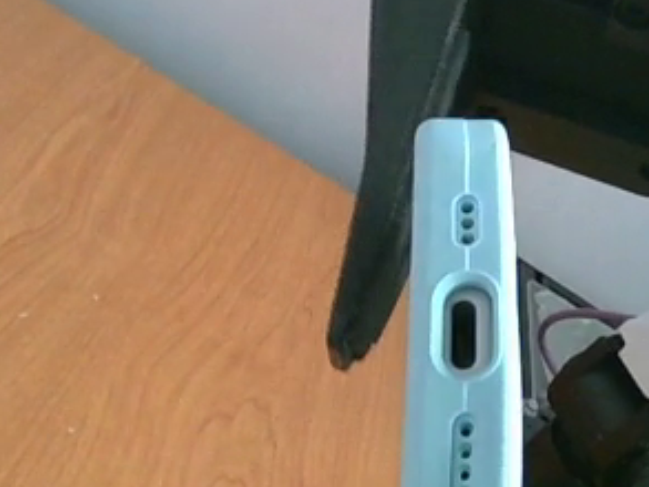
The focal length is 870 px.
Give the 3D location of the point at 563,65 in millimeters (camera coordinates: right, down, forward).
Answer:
(49, -37, 174)

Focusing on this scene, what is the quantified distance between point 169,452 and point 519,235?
0.476m

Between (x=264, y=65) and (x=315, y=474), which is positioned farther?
(x=264, y=65)

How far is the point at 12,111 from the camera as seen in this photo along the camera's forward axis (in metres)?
0.610

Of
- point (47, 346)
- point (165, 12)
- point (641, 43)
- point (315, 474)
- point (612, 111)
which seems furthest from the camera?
point (165, 12)

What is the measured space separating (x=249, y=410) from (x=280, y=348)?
65 mm

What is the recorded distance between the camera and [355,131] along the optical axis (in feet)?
2.656

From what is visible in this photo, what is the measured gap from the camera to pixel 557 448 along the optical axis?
1.754 ft

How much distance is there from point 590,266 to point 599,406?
0.374 meters

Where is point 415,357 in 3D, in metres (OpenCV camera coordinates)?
(0.010, 0.012, 0.089)

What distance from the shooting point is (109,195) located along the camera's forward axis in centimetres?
60.5

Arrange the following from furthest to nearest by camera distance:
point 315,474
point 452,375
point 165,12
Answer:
point 165,12, point 315,474, point 452,375

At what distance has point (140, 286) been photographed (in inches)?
22.00

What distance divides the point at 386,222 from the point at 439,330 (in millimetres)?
54

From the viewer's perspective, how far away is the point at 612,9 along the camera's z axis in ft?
0.504

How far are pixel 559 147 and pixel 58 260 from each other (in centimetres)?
40.9

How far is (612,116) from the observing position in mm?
181

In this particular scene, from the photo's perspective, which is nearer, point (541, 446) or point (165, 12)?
point (541, 446)

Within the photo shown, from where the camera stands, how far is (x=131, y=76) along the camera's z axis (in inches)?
28.31

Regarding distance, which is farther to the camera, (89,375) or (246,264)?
(246,264)

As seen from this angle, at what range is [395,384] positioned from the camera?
62.3 cm

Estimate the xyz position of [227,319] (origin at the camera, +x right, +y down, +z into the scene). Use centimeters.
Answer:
(-6.2, 5.0, 57.9)
